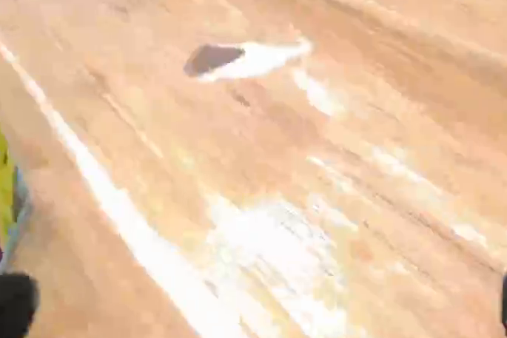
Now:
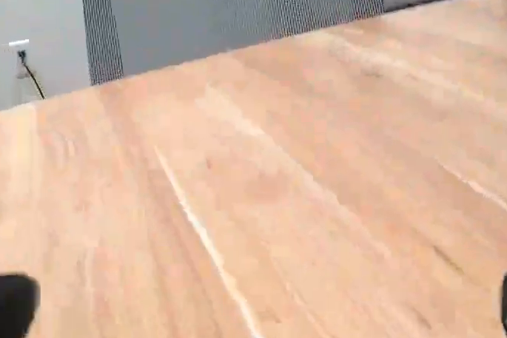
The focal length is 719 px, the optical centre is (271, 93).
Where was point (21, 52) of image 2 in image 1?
out of view
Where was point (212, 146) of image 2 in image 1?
out of view
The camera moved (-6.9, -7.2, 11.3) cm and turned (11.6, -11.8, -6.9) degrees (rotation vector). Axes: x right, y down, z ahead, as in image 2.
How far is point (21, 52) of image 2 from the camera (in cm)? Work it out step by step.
Same point in image 1: out of view, so can't triangulate
Depth by eye ≈ 251.2 cm
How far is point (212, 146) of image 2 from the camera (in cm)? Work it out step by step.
Same point in image 1: out of view, so can't triangulate
Depth by eye ≈ 58.6 cm
